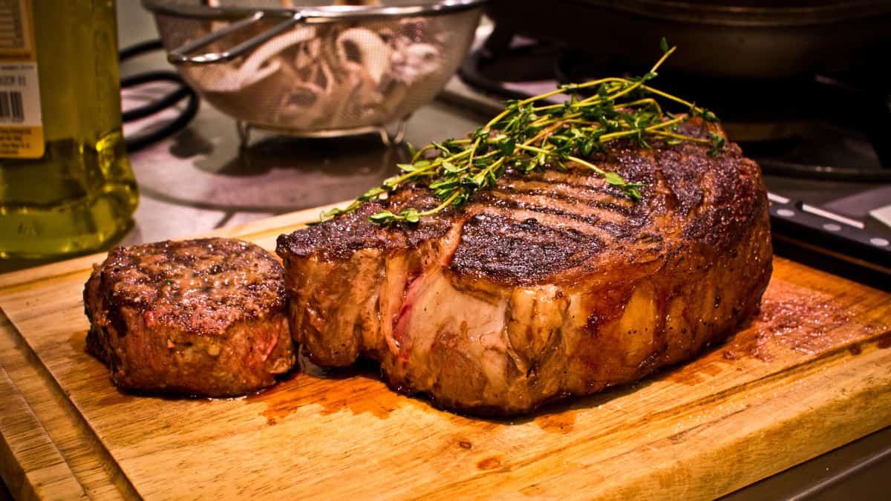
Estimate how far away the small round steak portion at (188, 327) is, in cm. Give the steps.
Edge pixels: (84, 314), (287, 314)
True size ≈ 6.0 cm
Apparent size = 287 − 84 = 203 px
Focal length ≈ 2100 px
Depth = focal length × true size ÷ apparent size = 2100 × 6.0 ÷ 203 = 62.1 cm
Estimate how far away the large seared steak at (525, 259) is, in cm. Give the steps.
Edge pixels: (291, 330), (770, 234)
True size ≈ 14.4 cm
Apparent size = √((770 − 291)² + (330 − 234)²) = 489 px
Depth = focal length × true size ÷ apparent size = 2100 × 14.4 ÷ 489 = 61.8 cm
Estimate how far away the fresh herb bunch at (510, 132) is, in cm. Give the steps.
Edge pixels: (322, 218), (650, 86)
True size ≈ 11.3 cm
Apparent size = √((650 − 322)² + (218 − 86)²) = 354 px
Depth = focal length × true size ÷ apparent size = 2100 × 11.3 ÷ 354 = 67.0 cm
